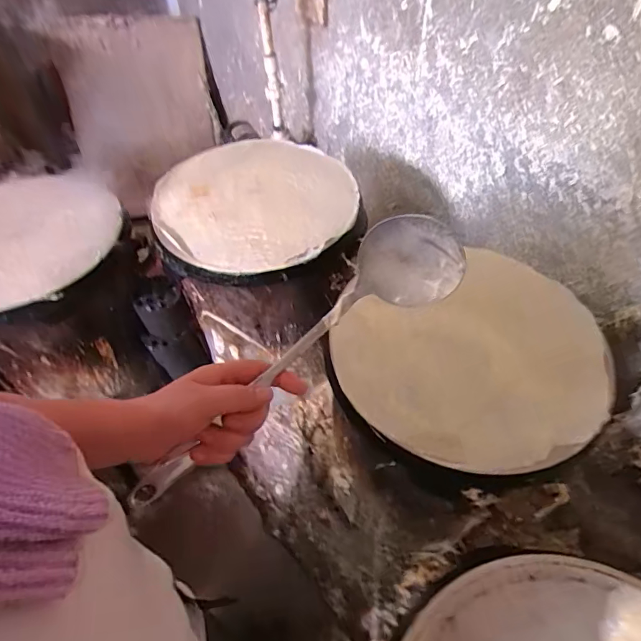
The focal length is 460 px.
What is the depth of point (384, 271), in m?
0.370
